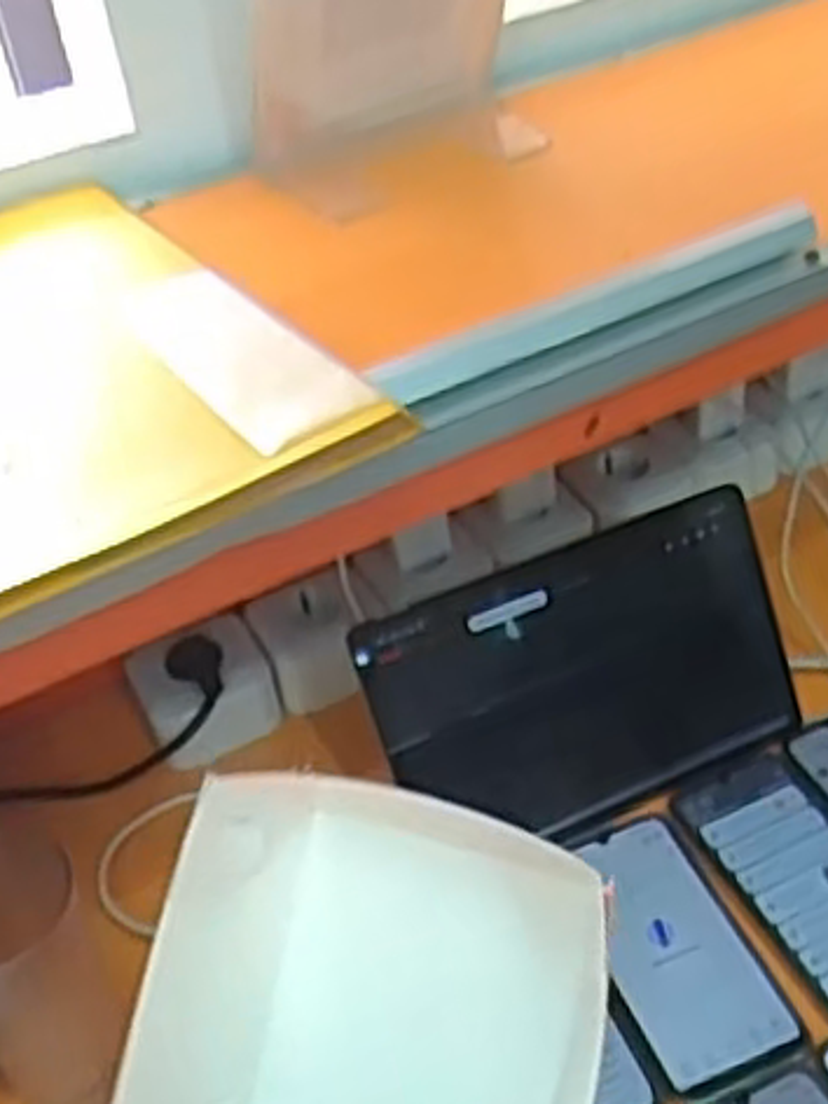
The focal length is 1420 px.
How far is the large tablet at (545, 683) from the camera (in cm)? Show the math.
Edges: (388, 759), (774, 610)
Actual size ≈ 23.8 cm
Size in pixels = sqrt((774 - 388)^2 + (759 - 610)^2) = 414 px
Distance from the camera = focal length * actual size / size in pixels = 1420 * 23.8 / 414 = 81.6 cm
